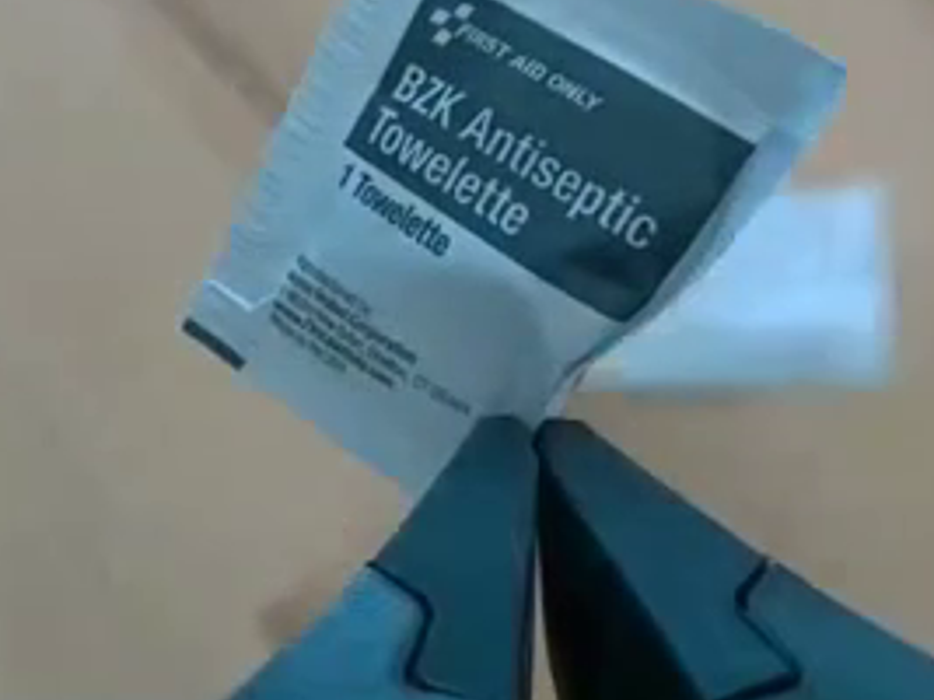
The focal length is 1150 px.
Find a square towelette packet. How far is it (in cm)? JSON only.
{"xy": [508, 183], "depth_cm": 11.0}
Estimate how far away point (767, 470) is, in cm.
18.5
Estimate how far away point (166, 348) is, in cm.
20.4
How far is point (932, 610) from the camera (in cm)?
17.5
